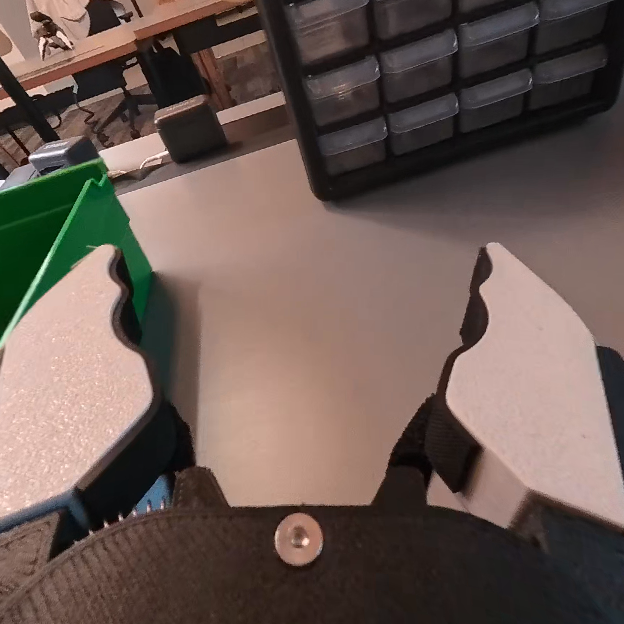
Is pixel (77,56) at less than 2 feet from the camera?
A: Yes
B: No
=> B: No
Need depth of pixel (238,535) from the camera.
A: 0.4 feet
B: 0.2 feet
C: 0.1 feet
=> B: 0.2 feet
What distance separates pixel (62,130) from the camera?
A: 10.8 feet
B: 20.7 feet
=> A: 10.8 feet
